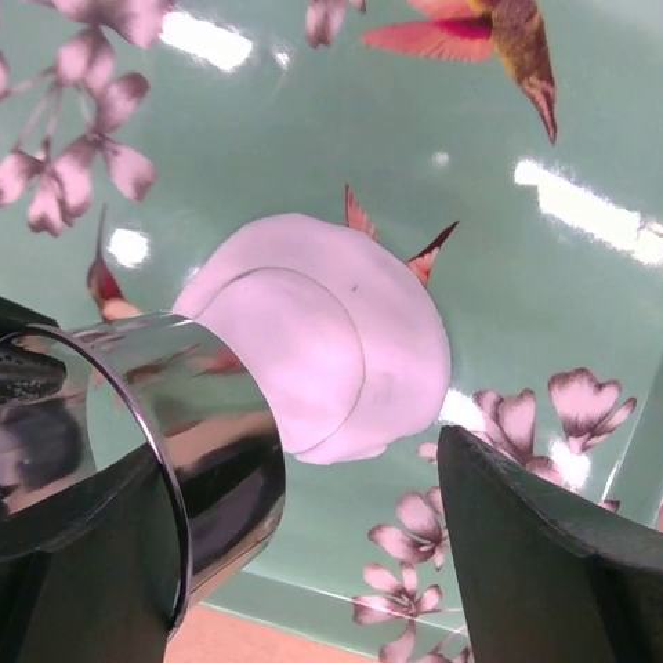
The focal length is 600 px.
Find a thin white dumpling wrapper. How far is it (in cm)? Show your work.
Position in the image: (289, 242)
Endpoints: (242, 228), (409, 434)
Span in pixels = √((409 - 242)² + (434 - 228)²) = 265 px
Actual span ≈ 10.1 cm
Depth = focal length · actual span / span in pixels = 600 · 10.1 / 265 = 22.9 cm
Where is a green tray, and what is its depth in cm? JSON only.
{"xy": [598, 256], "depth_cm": 20.1}
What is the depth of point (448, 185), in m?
0.21
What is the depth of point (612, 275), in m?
0.20
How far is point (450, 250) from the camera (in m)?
0.21
